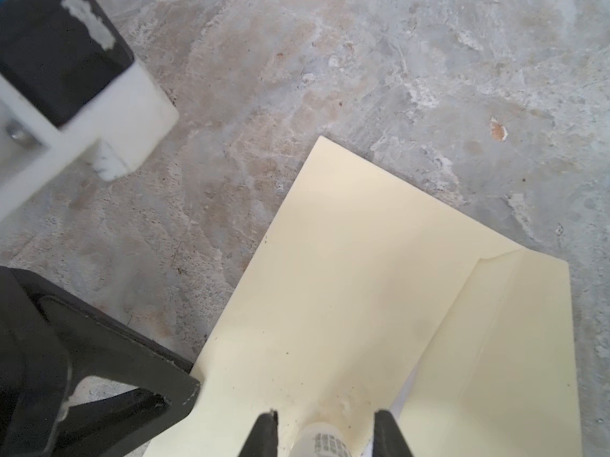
What's the distance from my viewpoint to the surface at (132, 270)? 18.3 cm
Estimate how far the surface at (338, 321) lies from the surface at (43, 234) in the physical scene. 15.8 cm
Of the surface at (537, 283) and the surface at (43, 234), which has the smaller depth? the surface at (537, 283)
What's the range from the camera to the surface at (353, 299)? 16.7 cm
